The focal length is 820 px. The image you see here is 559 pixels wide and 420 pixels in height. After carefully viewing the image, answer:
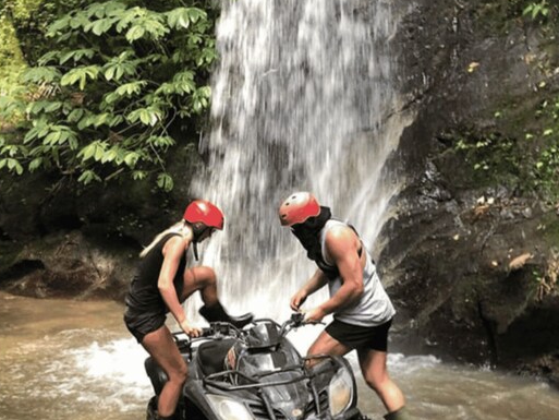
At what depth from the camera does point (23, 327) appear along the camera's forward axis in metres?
8.17

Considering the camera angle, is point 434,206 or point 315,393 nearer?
point 315,393

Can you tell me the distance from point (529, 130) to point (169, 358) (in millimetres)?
4023

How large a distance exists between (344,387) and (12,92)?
23.2 ft

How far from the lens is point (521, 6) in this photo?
7365 millimetres

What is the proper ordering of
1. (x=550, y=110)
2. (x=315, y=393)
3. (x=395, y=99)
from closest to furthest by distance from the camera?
(x=315, y=393), (x=550, y=110), (x=395, y=99)

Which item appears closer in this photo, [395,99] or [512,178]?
[512,178]

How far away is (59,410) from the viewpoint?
19.2 ft

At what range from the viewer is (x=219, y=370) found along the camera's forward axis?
424 cm

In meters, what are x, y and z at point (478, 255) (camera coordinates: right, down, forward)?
(1.69, 0.39, 6.97)

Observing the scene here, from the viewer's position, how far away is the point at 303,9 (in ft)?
30.6

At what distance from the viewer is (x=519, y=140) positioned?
7048 mm

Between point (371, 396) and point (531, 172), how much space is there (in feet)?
7.87

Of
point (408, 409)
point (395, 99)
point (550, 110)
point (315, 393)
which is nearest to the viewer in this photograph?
point (315, 393)

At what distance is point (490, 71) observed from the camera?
24.3ft

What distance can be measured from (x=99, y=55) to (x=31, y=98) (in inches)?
38.7

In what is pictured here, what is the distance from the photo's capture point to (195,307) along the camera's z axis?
29.3 ft

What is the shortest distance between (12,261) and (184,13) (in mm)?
3687

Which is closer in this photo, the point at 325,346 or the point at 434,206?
the point at 325,346

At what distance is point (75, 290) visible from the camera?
378 inches

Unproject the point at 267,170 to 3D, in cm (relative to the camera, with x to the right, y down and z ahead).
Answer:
(-13, -44, 920)

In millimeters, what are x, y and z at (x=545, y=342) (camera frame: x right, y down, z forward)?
(2116, 1050, 6528)

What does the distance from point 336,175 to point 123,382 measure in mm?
3426
